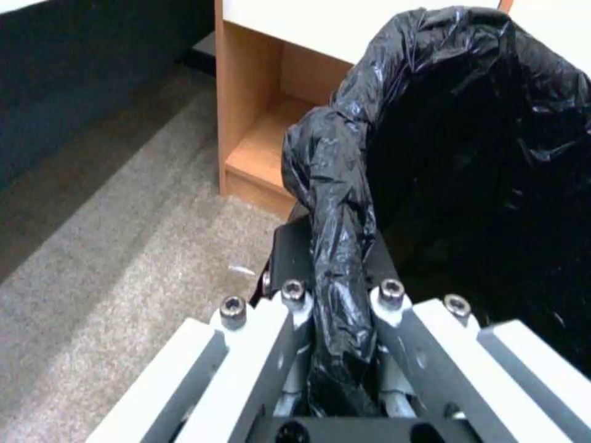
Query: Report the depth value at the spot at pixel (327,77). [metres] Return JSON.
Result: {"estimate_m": 0.787}
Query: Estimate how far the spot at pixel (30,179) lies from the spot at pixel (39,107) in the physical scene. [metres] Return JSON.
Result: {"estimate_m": 0.354}
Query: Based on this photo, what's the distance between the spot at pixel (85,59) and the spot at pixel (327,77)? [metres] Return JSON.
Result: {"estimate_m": 0.549}
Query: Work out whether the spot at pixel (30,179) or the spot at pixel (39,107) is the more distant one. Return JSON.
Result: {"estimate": "spot at pixel (30,179)"}
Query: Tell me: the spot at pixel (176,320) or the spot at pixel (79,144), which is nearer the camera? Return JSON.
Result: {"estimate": "spot at pixel (176,320)"}
